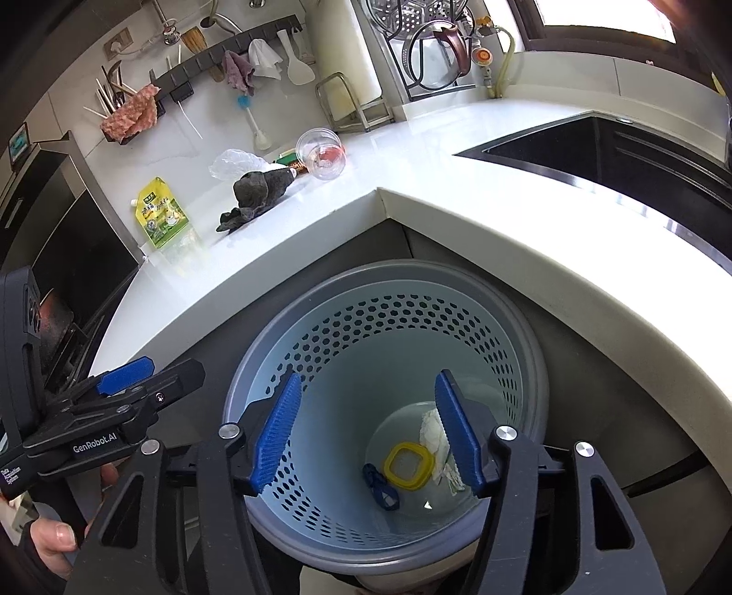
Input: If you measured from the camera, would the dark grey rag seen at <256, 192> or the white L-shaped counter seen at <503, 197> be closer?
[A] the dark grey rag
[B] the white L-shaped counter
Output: B
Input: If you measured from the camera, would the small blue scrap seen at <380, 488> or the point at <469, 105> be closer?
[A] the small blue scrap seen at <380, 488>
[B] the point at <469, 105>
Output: A
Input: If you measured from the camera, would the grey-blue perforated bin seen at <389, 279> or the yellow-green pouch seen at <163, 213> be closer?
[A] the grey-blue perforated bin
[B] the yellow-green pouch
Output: A
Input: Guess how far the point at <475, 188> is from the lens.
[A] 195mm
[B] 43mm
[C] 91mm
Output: A
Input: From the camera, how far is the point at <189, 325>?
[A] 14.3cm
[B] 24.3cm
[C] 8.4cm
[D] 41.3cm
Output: B
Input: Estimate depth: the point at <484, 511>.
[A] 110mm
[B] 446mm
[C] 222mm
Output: A
